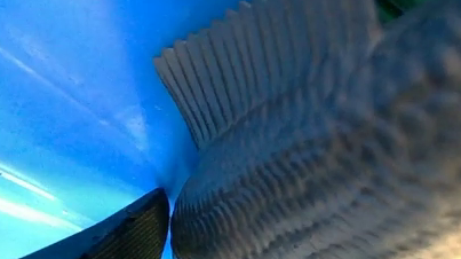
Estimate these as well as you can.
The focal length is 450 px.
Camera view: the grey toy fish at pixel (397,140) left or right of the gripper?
right
